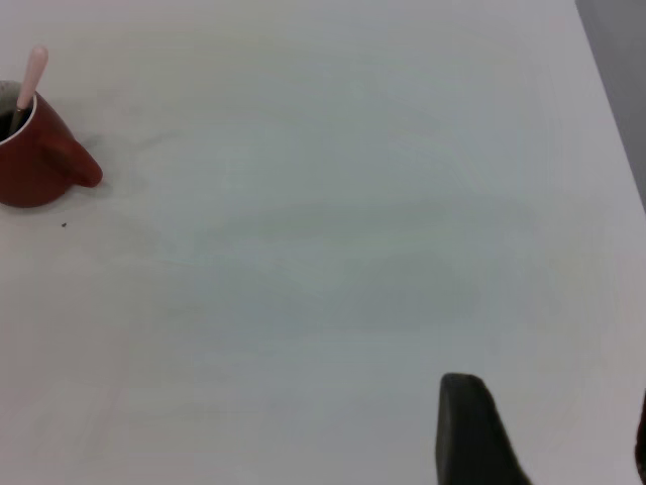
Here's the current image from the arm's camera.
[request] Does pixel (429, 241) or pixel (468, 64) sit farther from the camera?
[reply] pixel (468, 64)
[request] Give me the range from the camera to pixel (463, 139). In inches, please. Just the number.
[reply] 22.6
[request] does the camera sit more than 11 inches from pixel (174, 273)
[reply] Yes
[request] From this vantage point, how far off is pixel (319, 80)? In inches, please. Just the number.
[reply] 24.2
